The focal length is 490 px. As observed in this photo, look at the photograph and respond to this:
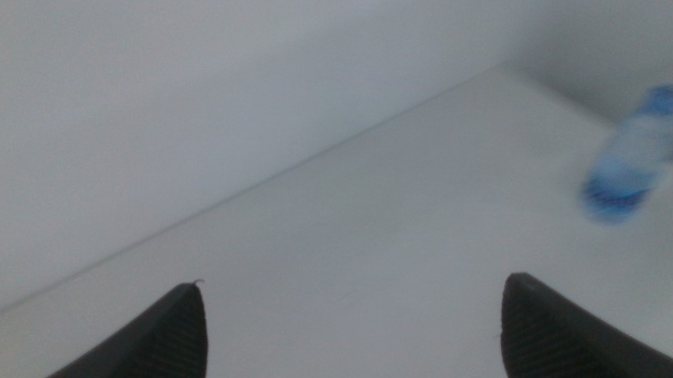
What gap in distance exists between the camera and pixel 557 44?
834mm

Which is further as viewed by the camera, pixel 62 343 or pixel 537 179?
pixel 537 179

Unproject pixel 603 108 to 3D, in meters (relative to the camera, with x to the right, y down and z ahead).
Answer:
(0.467, -0.140, 0.849)

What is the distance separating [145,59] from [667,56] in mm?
720

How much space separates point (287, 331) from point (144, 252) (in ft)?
0.695

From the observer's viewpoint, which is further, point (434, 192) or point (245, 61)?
point (434, 192)

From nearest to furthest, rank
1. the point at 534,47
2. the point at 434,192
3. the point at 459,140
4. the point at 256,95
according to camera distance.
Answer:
1. the point at 256,95
2. the point at 434,192
3. the point at 459,140
4. the point at 534,47

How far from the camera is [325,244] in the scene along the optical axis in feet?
1.882

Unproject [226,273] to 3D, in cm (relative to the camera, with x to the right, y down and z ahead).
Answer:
(-12.5, 9.6, 55.5)

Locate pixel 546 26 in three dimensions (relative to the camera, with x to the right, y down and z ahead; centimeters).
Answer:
(33.9, -26.3, 78.6)

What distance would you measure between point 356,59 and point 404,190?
17.7 cm

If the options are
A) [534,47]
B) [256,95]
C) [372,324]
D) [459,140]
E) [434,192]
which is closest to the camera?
[372,324]

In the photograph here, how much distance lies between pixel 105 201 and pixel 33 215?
67mm

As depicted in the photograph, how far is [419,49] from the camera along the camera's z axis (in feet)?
2.160

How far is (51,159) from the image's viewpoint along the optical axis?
1.543 feet

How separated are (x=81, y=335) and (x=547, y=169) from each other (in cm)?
58.5

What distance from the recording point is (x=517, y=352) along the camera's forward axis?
0.109 m

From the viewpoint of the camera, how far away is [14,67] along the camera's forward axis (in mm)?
404

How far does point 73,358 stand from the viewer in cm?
49.4

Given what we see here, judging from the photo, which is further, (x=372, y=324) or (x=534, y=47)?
(x=534, y=47)

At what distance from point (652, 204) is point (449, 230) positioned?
0.244 metres

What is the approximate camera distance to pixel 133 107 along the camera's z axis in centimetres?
48.4

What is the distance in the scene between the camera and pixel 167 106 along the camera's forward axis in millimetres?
503
